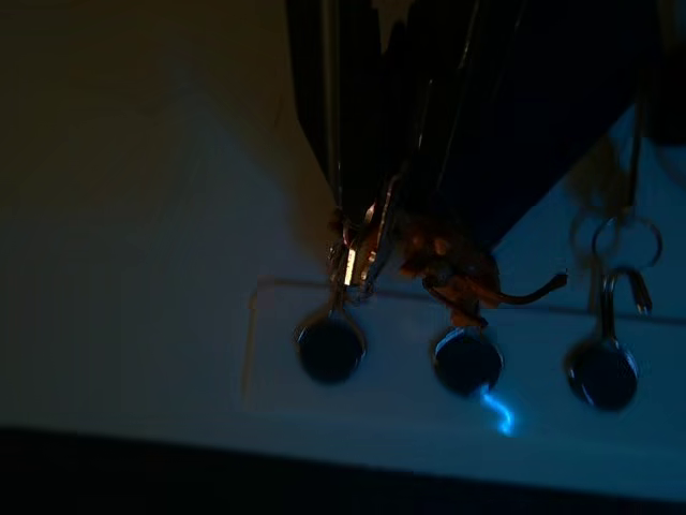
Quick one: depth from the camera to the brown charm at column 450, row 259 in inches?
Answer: 3.8
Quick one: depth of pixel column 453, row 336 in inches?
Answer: 5.2
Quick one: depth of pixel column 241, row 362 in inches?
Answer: 5.4
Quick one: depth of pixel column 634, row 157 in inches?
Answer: 5.3
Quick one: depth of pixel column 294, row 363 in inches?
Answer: 5.3
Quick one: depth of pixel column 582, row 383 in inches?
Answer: 5.2
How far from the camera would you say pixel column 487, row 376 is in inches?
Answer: 5.2
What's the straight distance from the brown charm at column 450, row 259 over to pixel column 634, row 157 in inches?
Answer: 3.4
